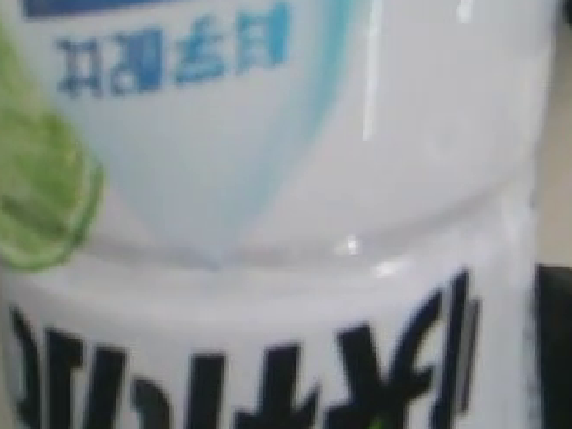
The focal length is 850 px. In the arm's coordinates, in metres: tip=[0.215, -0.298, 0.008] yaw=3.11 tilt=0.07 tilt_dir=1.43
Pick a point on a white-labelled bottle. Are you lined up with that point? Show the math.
White-labelled bottle: at (252, 151)
Spot straight below the gripper: (243, 233)
Gap right in the picture ≈ -0.001 m
Gap up in the picture ≈ 0.050 m
Picture right, in the arm's axes = (cos(yaw), sin(yaw)) = (cos(3.11), sin(3.11)) = (-1.000, 0.032)
Picture up, in the arm's axes = (-sin(yaw), cos(yaw)) = (-0.032, -1.000)
Move = gap right × picture right + gap up × picture up = -0.001 × (-1.000, 0.032) + 0.050 × (-0.032, -1.000) = (-0.001, -0.050) m
Target = tip + move = (0.215, -0.298) + (-0.001, -0.050) = (0.214, -0.348) m
Length of the move = √((-0.001)² + (-0.050)²) = 0.050 m
Lined up (within 0.02 m)? 0.050 ≥ 0.02, so no
